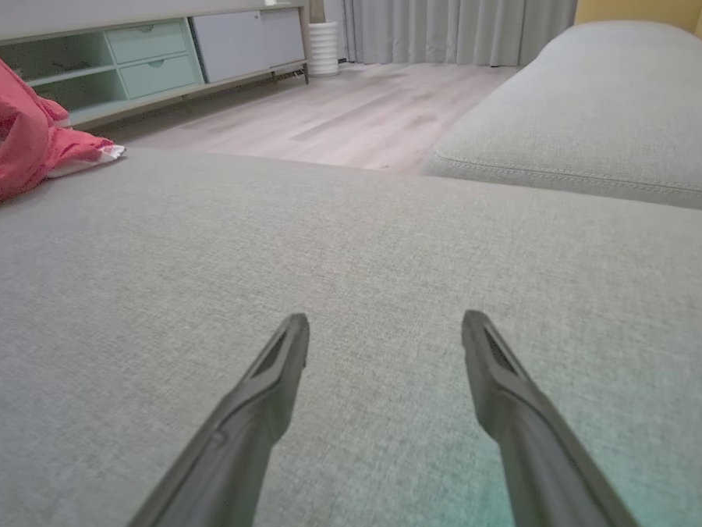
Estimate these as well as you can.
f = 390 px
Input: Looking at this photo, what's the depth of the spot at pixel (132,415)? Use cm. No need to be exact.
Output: ~14 cm
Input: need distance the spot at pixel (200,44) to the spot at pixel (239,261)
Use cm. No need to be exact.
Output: ~240 cm
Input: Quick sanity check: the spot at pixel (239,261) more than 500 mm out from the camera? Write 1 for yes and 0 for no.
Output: 0
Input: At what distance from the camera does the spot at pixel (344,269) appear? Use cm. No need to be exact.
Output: ~19 cm
